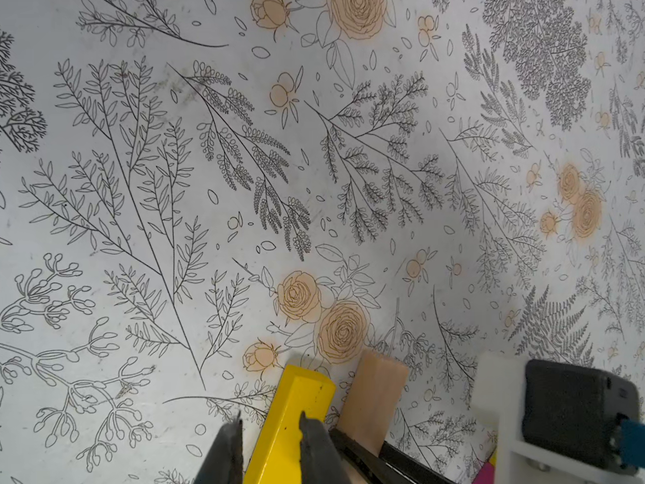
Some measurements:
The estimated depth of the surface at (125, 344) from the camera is 15.2 cm.
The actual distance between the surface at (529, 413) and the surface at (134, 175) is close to 19.3 cm.
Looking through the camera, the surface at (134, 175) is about 14.6 cm away.
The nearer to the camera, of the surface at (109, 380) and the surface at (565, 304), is the surface at (109, 380).
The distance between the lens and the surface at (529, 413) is 15.3 cm.
